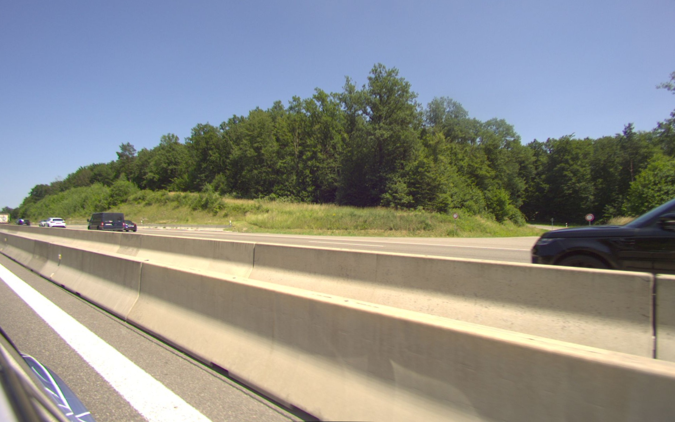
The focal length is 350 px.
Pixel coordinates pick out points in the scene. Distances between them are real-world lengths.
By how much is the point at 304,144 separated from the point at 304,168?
42.8 ft

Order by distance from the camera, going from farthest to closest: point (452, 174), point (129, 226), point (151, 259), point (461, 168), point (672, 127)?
1. point (672, 127)
2. point (461, 168)
3. point (452, 174)
4. point (129, 226)
5. point (151, 259)

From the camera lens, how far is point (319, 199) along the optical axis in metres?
63.4

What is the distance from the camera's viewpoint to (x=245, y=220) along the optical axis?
49.0 m

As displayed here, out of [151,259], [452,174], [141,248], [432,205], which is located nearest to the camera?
[151,259]

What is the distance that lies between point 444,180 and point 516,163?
114ft

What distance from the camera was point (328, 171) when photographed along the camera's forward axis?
69.8 m

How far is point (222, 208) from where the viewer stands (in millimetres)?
59975

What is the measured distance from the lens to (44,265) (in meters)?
8.88

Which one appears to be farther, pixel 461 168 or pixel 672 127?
pixel 672 127

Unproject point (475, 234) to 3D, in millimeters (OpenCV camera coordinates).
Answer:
(17462, 2930, 42847)

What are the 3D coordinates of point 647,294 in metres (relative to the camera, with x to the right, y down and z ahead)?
(2.80, 0.73, 3.12)

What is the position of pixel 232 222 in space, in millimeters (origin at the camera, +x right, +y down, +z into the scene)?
(-15209, 1847, 53338)

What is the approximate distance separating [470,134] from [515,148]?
46.2 ft

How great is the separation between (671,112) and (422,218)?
76.2 metres

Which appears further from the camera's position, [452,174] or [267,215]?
[452,174]

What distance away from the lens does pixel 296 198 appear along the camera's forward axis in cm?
6321

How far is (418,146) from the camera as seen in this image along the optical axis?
166 feet

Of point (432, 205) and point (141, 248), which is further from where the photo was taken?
point (432, 205)

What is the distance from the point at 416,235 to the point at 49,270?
34525mm

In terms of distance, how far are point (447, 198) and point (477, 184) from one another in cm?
1750

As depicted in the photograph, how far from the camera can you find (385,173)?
50839 millimetres

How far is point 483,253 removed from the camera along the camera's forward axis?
15.9 meters
